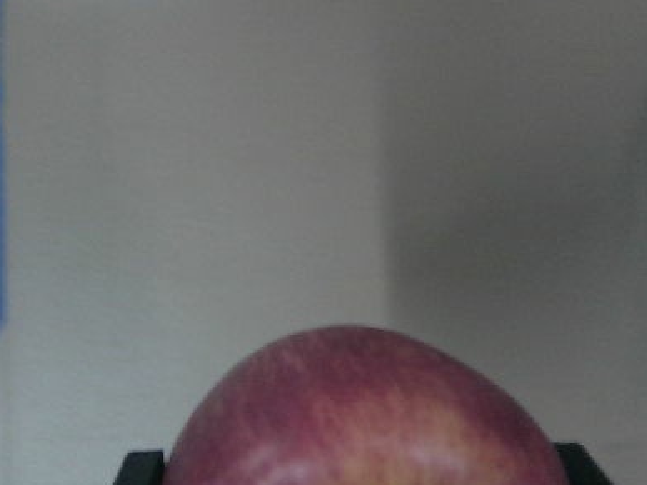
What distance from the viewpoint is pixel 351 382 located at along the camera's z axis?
134 millimetres

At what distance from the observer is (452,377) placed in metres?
0.14

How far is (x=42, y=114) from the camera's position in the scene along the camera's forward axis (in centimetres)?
26.3

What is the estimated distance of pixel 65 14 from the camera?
0.26 m

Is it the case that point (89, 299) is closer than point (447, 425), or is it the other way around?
point (447, 425)

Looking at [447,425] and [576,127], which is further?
[576,127]

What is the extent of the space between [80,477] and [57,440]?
1.5 cm

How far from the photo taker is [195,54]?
260 millimetres

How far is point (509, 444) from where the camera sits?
0.13 metres

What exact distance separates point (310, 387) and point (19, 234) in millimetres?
169

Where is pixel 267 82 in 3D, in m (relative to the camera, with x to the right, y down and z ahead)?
(-0.019, -0.054, 0.260)

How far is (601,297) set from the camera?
0.26 m

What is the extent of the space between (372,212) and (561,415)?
9.2 centimetres

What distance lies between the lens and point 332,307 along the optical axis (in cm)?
26.4

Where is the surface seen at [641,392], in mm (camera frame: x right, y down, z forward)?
(104, 49, 263)

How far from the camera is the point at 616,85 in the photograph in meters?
0.26

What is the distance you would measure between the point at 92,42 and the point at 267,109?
2.55 inches

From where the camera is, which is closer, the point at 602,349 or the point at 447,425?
the point at 447,425

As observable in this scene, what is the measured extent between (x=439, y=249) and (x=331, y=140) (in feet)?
0.17

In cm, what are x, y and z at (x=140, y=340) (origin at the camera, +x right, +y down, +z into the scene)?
(-6.3, 3.4, 26.6)

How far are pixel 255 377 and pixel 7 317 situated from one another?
0.16 metres
